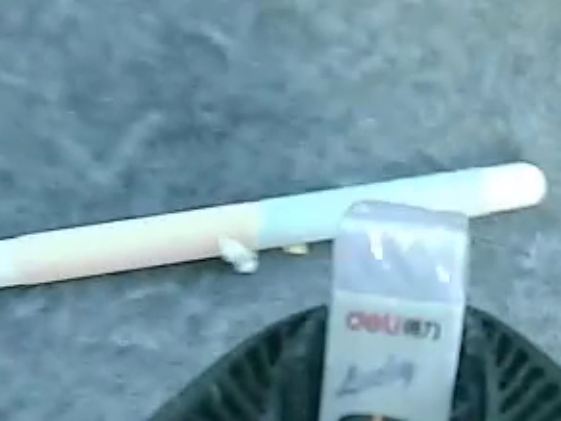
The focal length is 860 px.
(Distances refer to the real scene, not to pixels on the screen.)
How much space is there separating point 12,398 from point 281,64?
0.339ft

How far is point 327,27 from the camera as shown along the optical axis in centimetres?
23.3

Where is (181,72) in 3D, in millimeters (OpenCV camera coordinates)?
(-26, -36, 234)

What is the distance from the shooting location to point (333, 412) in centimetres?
11.5

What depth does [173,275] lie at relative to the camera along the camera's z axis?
22.3 cm

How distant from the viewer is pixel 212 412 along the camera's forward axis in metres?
0.105

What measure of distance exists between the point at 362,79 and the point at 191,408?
140 mm

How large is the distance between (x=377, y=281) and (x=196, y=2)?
0.146m

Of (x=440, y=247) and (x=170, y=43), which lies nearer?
(x=440, y=247)

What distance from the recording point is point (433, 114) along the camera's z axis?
22.6 centimetres

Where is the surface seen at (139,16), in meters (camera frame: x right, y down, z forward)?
(-0.037, -0.052, 0.238)

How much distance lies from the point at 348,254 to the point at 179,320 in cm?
11.5

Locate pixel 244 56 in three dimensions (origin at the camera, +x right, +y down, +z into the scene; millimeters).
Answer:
(-9, -41, 234)

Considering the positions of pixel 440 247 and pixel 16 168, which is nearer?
pixel 440 247

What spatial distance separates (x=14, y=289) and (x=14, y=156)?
0.110 ft

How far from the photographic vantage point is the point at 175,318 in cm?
22.0

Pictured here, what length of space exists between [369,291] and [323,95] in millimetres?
125

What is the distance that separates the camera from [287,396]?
0.114m

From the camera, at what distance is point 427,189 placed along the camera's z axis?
0.696 ft

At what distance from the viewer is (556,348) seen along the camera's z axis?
0.688 feet
